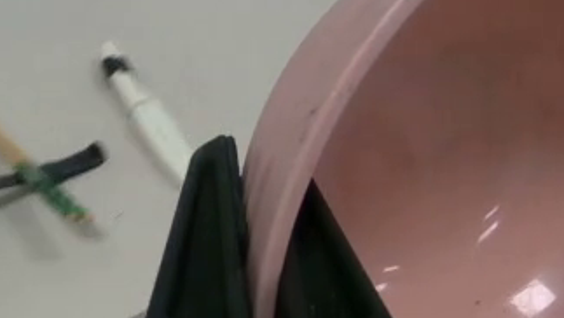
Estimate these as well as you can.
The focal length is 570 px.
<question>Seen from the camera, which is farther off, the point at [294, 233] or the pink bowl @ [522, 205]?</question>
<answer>the pink bowl @ [522, 205]</answer>
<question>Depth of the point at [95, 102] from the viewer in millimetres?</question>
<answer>469 mm</answer>
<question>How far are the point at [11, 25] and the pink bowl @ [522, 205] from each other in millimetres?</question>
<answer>564 mm</answer>
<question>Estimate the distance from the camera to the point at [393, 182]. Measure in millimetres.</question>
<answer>151 mm</answer>
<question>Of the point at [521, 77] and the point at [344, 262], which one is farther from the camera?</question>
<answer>the point at [521, 77]</answer>
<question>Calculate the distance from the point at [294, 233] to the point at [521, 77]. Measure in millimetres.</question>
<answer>92 mm</answer>
